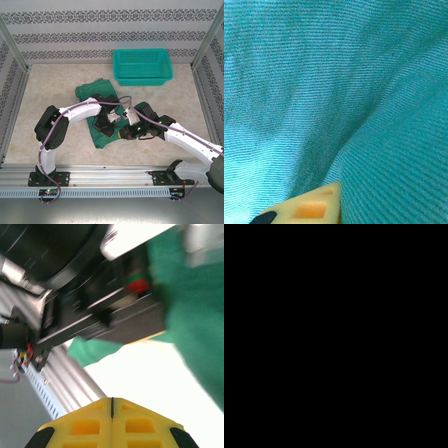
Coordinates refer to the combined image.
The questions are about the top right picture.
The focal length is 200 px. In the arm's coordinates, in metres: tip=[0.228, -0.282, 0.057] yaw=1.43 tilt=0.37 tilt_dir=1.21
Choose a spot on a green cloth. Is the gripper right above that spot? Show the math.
Green cloth: pixel (396, 99)
Spot straight below the gripper: (334, 145)
Offset right in the image ~ 0.034 m
Offset up in the image ~ 0.032 m
Image right, in the arm's axes = (cos(yaw), sin(yaw)) = (cos(1.43), sin(1.43)) = (0.140, 0.990)
Image up, in the arm's axes = (-sin(yaw), cos(yaw)) = (-0.990, 0.140)
Move = offset right * image right + offset up * image up = 0.034 * (0.140, 0.990) + 0.032 * (-0.990, 0.140) = (-0.027, 0.038) m
New position = tip + move = (0.228, -0.282) + (-0.027, 0.038) = (0.201, -0.244) m
Distance to move = sqrt((-0.027)**2 + 0.038**2) = 0.047 m
Lined up (within 0.02 m)? 0.047 >= 0.02, so no
